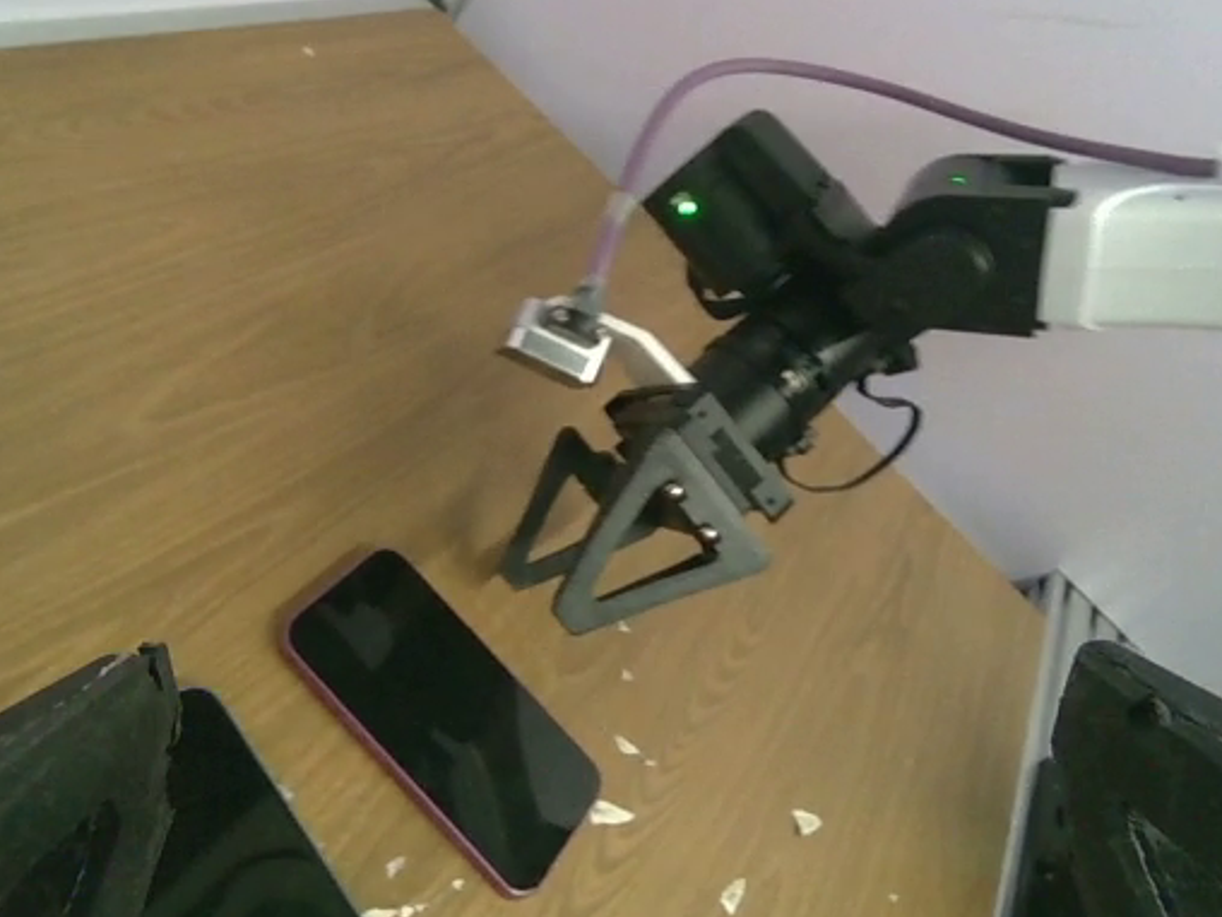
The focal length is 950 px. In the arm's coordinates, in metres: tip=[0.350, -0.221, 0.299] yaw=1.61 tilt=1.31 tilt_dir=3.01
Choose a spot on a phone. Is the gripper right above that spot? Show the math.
Phone: at (378, 646)
Spot straight below the gripper: below the image
Offset right in the image ≈ 0.056 m
Offset up in the image ≈ 0.163 m
Image right, in the arm's axes = (cos(yaw), sin(yaw)) = (cos(1.61), sin(1.61)) = (-0.039, 0.999)
Image up, in the arm's axes = (-sin(yaw), cos(yaw)) = (-0.999, -0.039)
Move = offset right · image right + offset up · image up = 0.056 · (-0.039, 0.999) + 0.163 · (-0.999, -0.039) = (-0.165, 0.050) m
Target = tip + move = (0.350, -0.221) + (-0.165, 0.050) = (0.185, -0.171) m
Distance to move = √((-0.165)² + 0.050²) = 0.172 m
Lined up (within 0.02 m)? 0.172 ≥ 0.02, so no
